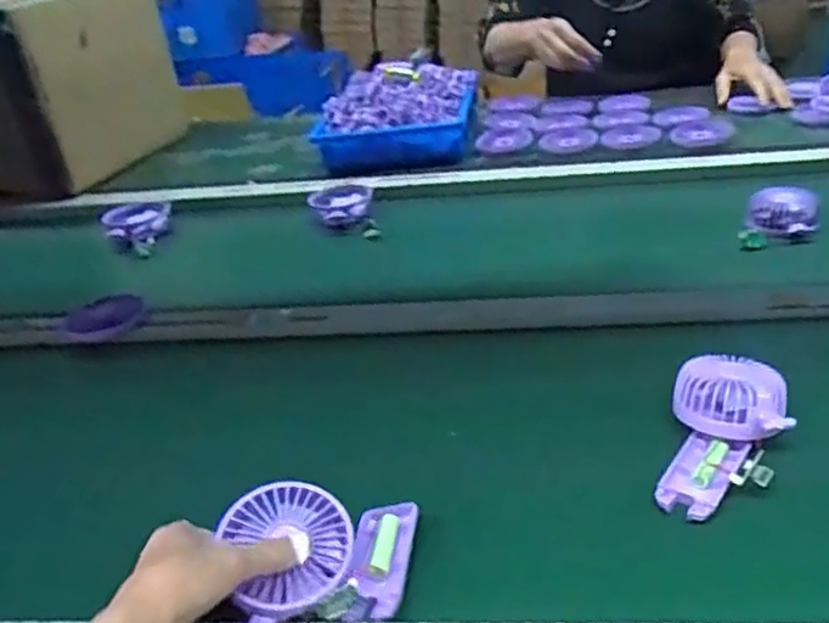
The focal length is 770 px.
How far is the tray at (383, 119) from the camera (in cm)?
133.0
